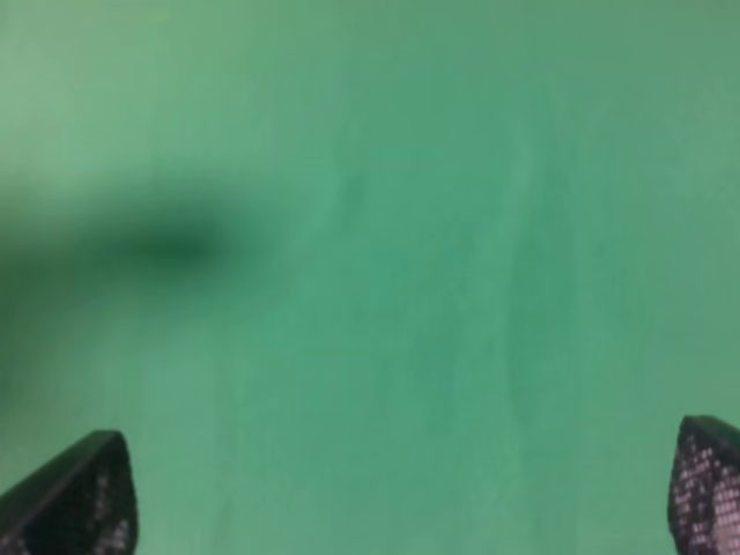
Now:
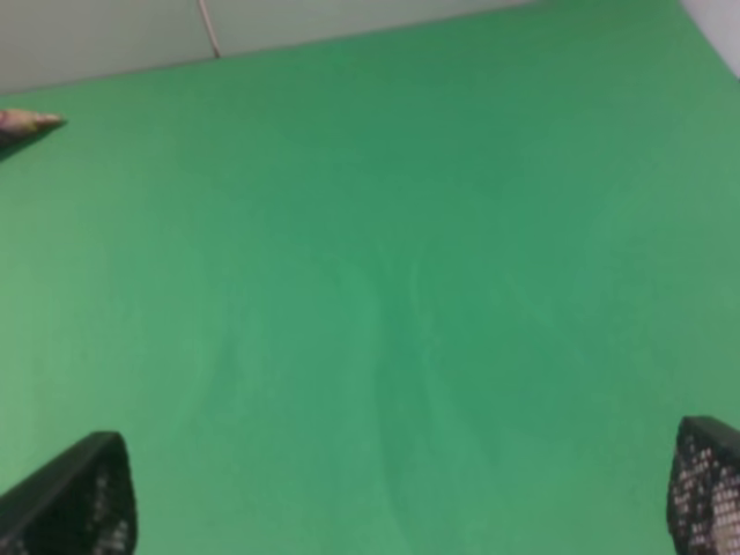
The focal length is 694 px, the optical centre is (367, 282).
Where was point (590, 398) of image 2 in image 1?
out of view
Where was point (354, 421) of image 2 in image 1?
[491, 286]
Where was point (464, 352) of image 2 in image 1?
[635, 235]
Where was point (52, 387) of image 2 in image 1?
[176, 172]
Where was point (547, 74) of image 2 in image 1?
out of view
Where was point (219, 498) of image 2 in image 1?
[333, 333]
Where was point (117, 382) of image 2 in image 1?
[242, 182]
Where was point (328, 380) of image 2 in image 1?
[470, 233]
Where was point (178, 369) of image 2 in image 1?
[308, 182]
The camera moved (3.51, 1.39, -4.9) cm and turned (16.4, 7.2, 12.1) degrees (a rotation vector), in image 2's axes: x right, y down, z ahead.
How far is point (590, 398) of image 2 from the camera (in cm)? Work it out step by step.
Same point in image 1: out of view, so can't triangulate
Depth ≈ 37.6 cm
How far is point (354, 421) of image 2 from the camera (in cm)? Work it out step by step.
Same point in image 1: (491, 286)
Lens distortion: small
With the camera's turn undone = (491, 286) rotated by (-16.4, -7.2, -12.1) degrees = (425, 470)
Disparity in x = 425 - 354 = 71 px
Pixels from centre = 425 - 367 = 58 px
Depth = (focal length * move right - pixels from centre * move ahead) / disparity = (694 * 3.51 - 58 * (-4.9)) / 71 = (2435.94 - (-284.2)) / 71 = 2720.14 / 71 = 38.3 cm
